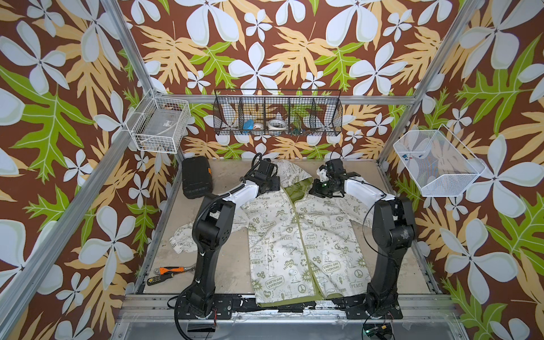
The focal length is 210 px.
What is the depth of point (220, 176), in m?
1.160
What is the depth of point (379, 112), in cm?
102.8
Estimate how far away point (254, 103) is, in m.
0.951
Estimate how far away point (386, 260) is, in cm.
58.2
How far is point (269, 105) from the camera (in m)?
0.967
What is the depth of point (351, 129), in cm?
110.8
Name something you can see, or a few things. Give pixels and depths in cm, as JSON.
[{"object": "blue object in basket", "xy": [248, 125], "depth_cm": 94.0}, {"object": "white wire basket", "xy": [159, 123], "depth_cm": 87.3}, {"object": "black wire basket", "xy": [291, 112], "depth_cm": 99.5}, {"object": "white mesh basket", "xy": [429, 155], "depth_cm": 89.2}, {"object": "black plastic case", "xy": [196, 171], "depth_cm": 110.6}, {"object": "white tape roll", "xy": [273, 124], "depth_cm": 100.7}]
